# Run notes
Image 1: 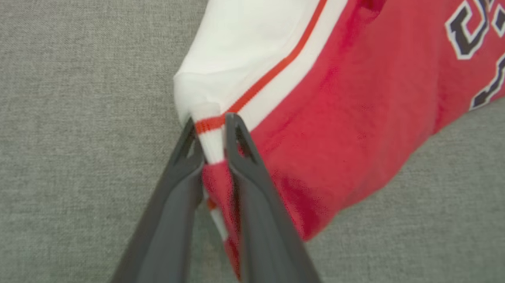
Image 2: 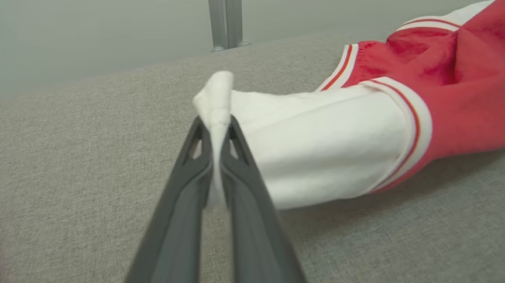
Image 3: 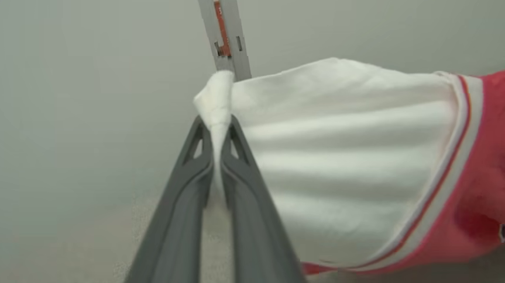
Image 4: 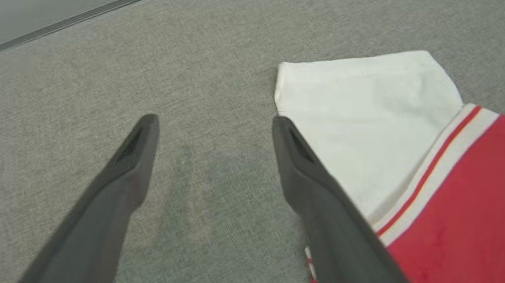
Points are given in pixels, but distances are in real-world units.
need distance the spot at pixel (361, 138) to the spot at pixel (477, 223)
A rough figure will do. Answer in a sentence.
It comes to 9 cm.
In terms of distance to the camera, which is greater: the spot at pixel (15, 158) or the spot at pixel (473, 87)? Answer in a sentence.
The farther one is the spot at pixel (473, 87).
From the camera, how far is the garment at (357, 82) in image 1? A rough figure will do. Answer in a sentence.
That's 14 cm.
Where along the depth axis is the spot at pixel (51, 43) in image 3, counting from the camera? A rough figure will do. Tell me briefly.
50 cm from the camera.
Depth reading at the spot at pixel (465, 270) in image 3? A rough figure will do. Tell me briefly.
24 cm, roughly.
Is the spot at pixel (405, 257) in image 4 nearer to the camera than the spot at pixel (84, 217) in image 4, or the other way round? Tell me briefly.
Should be the spot at pixel (84, 217) in image 4.
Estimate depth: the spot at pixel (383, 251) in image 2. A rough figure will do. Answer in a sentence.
I'd estimate 17 cm.
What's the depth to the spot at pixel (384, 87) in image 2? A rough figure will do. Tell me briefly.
15 cm from the camera.
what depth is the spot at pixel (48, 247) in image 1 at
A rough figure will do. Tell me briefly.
Approximately 10 cm.
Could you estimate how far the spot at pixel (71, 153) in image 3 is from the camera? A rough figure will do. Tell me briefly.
61 cm.
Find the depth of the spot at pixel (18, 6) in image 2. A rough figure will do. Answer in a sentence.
That's 47 cm.
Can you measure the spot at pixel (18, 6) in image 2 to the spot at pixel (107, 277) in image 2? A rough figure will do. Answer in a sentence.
That's roughly 60 cm.
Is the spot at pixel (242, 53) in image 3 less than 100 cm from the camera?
Yep.
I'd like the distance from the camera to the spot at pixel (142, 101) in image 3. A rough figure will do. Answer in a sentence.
It's 62 cm away.
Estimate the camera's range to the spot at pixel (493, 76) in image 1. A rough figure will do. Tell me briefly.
Depth: 16 cm.
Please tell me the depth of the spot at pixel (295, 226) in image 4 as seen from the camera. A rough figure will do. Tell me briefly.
Estimated at 19 cm.
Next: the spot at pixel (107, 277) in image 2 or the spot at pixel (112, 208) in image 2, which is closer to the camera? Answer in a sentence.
The spot at pixel (107, 277) in image 2 is closer to the camera.
